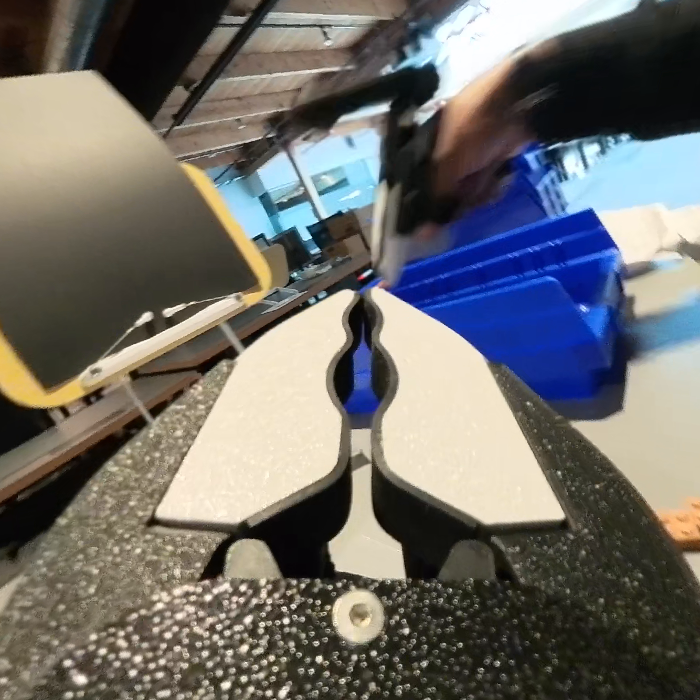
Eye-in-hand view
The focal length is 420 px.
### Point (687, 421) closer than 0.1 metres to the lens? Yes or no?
no

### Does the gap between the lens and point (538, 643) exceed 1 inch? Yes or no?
yes

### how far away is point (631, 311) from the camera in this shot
Looks like 404 millimetres.

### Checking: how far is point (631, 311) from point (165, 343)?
522 millimetres

